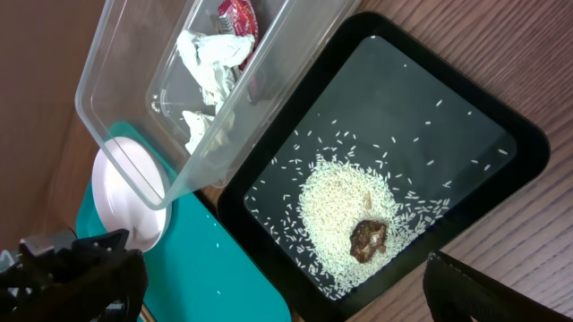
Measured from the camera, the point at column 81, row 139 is 21 in away.
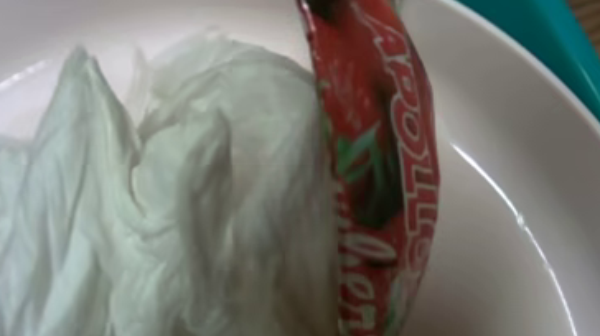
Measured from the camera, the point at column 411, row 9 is 4 in away.
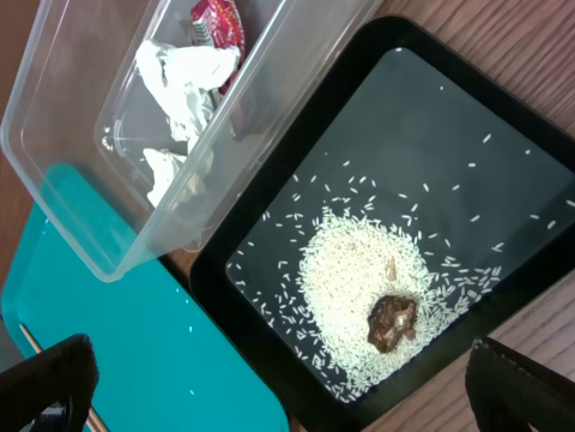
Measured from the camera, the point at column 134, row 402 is 18 in away.
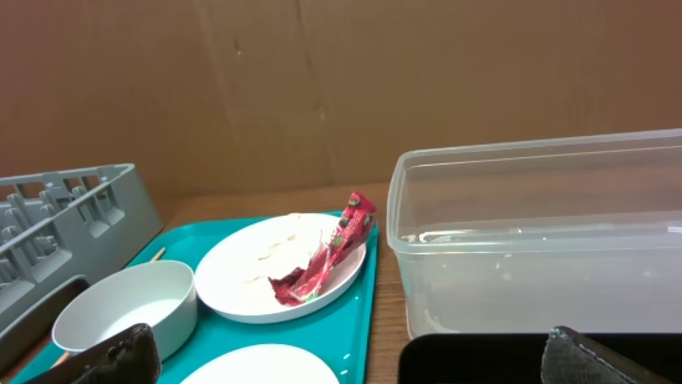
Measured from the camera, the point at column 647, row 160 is 15 in away.
